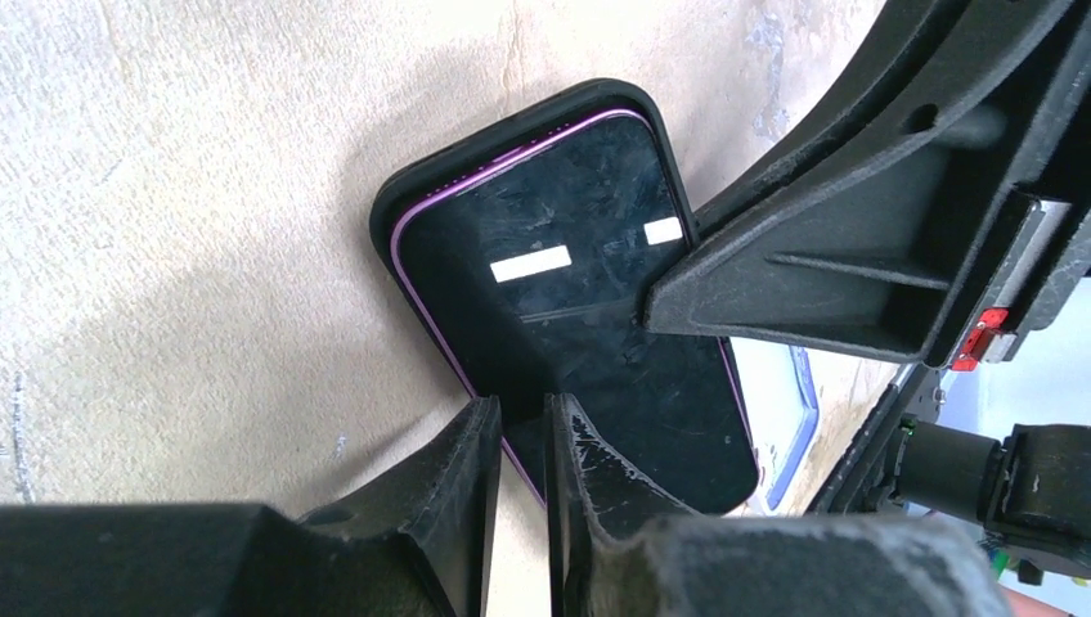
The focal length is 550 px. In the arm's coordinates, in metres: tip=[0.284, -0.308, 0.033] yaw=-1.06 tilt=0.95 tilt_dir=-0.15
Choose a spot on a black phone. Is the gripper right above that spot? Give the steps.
Black phone: pixel (531, 243)
Where the gripper would land: (520, 405)
Offset right in the image: about -0.003 m
Offset up in the image: about 0.044 m
Image right, in the arm's axes = (cos(yaw), sin(yaw)) = (cos(-1.06), sin(-1.06)) = (0.489, -0.872)
Image up, in the arm's axes = (-sin(yaw), cos(yaw)) = (0.872, 0.489)
Move = offset right * image right + offset up * image up = -0.003 * (0.489, -0.872) + 0.044 * (0.872, 0.489) = (0.037, 0.024) m
New position = tip + move = (0.284, -0.308) + (0.037, 0.024) = (0.321, -0.284) m
Length of the move = sqrt(0.037^2 + 0.024^2) = 0.044 m
Lined up (within 0.02 m)? 0.044 >= 0.02, so no
